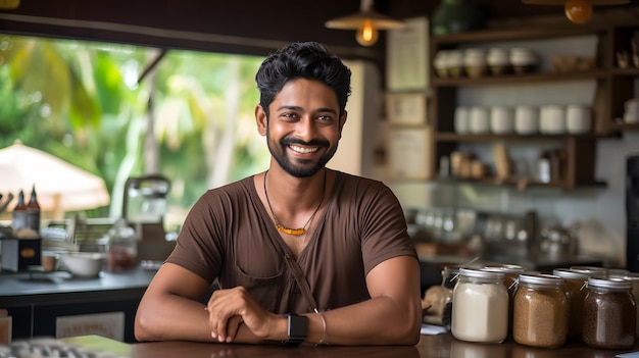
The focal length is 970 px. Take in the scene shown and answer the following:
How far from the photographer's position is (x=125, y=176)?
15.3 m

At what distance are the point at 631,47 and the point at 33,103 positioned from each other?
10.6 meters

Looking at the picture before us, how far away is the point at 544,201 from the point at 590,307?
3.63 metres

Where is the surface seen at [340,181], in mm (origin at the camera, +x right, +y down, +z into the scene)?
(66, 6, 3053)

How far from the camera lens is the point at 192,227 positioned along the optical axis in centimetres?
291

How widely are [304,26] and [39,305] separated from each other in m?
3.32

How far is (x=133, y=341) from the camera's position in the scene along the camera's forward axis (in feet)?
16.1

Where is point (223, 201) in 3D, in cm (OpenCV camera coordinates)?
(-30, 7, 297)

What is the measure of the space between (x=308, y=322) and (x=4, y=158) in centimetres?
445

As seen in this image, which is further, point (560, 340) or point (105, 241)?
point (105, 241)

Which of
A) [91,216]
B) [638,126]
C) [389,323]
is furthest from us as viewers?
[91,216]

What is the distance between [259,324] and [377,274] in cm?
43

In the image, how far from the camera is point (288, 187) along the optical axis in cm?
296

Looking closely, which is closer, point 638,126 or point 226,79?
point 638,126

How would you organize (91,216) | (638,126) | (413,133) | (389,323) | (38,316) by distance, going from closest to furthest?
(389,323)
(38,316)
(638,126)
(413,133)
(91,216)

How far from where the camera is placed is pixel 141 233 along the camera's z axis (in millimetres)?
5484

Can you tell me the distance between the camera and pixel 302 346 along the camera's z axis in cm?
266

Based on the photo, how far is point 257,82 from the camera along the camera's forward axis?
2.95 m

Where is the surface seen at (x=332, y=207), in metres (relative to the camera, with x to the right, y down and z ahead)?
(0.04, 0.09, 2.98)

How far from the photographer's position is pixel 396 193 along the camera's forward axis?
24.0 ft

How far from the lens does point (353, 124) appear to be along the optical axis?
7461 mm

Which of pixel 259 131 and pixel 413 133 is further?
pixel 413 133

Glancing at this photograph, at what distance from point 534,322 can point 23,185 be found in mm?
5563
